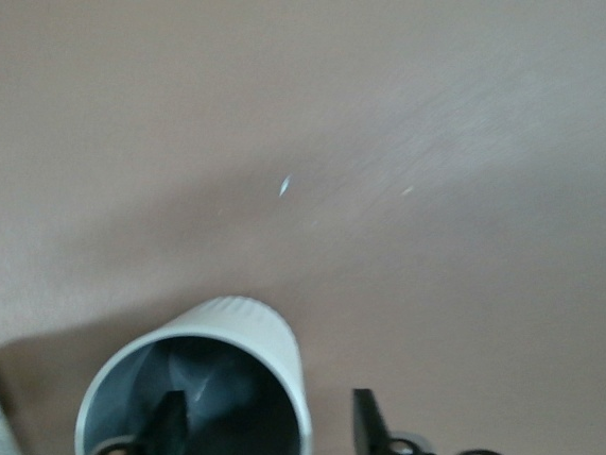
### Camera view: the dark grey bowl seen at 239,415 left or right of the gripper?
left

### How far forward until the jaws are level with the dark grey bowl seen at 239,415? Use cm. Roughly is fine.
5 centimeters

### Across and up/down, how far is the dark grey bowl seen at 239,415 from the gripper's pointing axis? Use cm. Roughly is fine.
2 centimeters to the left; 3 centimeters down

